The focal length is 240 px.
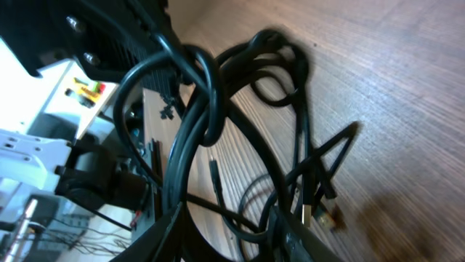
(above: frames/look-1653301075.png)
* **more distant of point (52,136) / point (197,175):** Point (52,136)
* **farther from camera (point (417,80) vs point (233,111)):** Point (417,80)
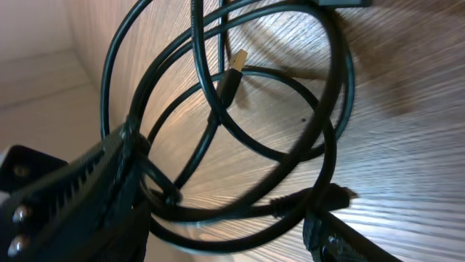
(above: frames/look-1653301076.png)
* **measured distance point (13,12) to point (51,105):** 22.4cm
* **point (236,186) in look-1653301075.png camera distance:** 31.7cm
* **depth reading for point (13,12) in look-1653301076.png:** 49.1cm
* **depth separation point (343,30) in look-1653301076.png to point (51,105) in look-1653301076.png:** 49.5cm
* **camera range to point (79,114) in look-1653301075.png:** 230.7cm
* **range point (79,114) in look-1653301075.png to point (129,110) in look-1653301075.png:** 55.1cm
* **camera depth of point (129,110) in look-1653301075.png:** 220.9cm
